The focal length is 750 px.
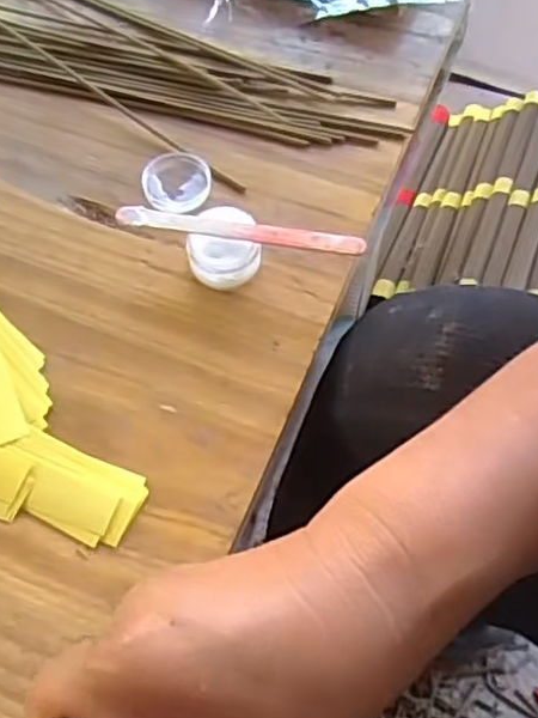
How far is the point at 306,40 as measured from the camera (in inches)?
18.32

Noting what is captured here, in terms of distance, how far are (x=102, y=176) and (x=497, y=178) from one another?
527mm

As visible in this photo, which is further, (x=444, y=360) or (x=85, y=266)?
(x=85, y=266)

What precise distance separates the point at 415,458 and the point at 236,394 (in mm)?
127

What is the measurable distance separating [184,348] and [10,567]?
12.4 cm

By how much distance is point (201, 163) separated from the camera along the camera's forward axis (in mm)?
413

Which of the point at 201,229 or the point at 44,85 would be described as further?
the point at 44,85

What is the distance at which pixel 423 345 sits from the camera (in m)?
0.334

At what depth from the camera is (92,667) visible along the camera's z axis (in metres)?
0.204

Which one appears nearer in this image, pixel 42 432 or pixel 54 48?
pixel 42 432

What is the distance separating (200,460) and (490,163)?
0.660 meters

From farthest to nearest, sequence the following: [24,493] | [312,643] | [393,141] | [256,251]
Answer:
[393,141]
[256,251]
[24,493]
[312,643]

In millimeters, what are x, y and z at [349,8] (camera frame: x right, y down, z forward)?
(50, -217, 457)

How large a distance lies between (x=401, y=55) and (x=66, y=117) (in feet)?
0.687

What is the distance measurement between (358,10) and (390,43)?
0.095 feet

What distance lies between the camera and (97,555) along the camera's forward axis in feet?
1.042

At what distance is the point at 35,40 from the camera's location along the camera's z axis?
1.512ft

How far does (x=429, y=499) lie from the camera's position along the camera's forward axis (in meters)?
0.229

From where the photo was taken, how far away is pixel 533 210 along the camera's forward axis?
78.2 cm

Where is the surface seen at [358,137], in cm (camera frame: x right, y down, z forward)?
(5.1, -12.8, 42.9)

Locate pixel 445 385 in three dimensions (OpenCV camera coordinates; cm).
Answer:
(7.5, 1.1, 32.5)

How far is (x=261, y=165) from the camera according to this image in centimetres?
42.0

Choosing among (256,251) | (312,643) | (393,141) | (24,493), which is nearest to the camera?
(312,643)
